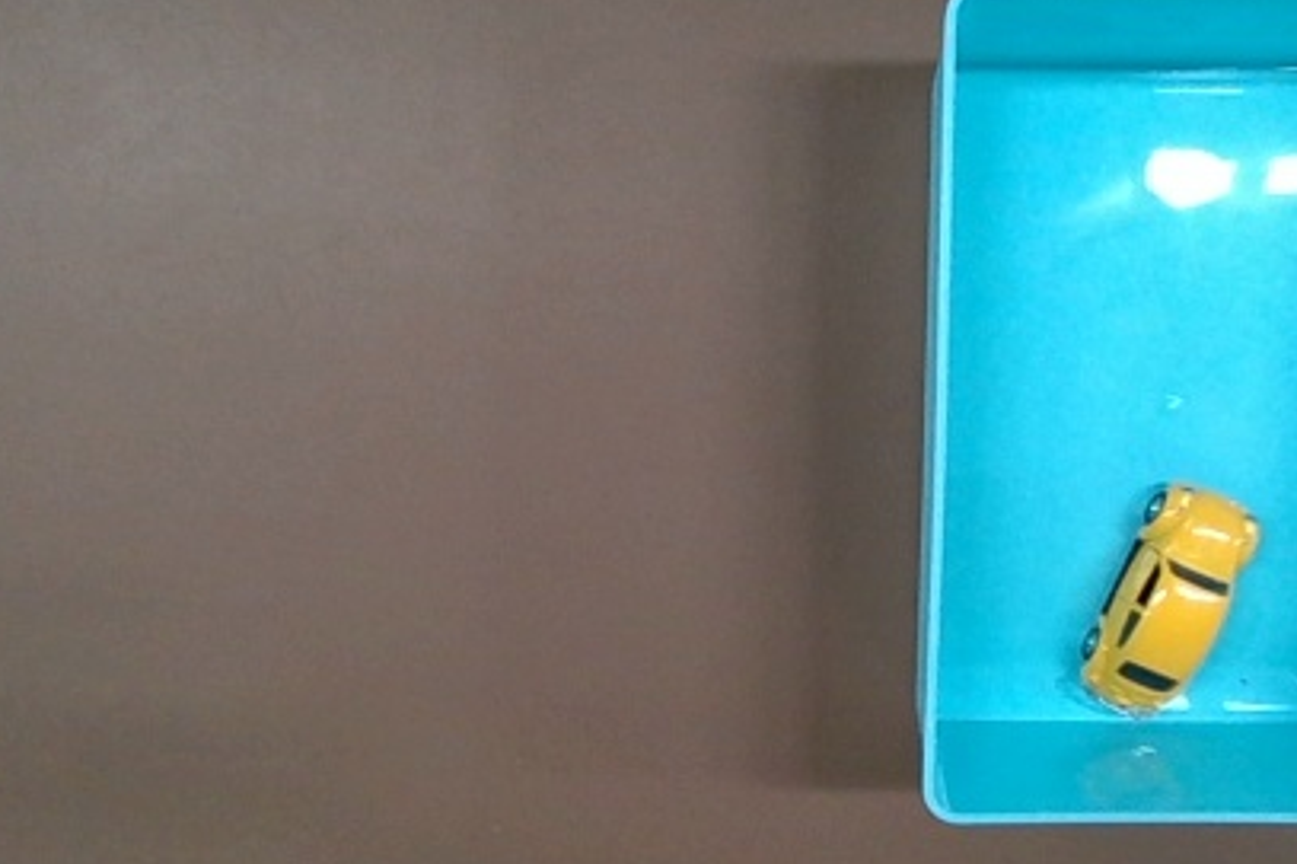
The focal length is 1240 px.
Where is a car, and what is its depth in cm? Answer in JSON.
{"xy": [1161, 616], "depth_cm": 54.2}
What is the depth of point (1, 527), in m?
0.584
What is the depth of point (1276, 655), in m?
0.581
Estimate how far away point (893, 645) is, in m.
0.583
